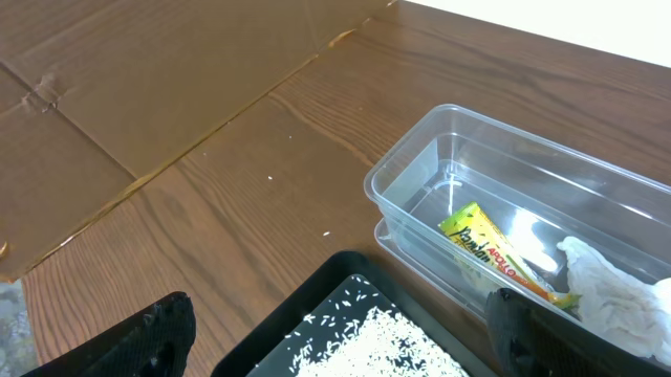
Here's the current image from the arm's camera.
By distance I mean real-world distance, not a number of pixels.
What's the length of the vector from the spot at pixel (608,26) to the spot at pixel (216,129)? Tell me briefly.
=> Roughly 604 mm.
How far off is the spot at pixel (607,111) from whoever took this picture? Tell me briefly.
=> Around 422 mm.
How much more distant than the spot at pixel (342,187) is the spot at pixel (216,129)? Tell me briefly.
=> Depth difference is 139 mm.
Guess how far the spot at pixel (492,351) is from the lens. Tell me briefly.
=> Estimated at 300 mm.
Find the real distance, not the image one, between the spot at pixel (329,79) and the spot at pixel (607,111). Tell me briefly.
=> ~402 mm
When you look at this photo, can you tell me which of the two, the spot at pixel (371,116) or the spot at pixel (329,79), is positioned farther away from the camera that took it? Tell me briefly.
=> The spot at pixel (329,79) is the more distant one.
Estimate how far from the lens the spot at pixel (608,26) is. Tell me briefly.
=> I'd estimate 462 mm.
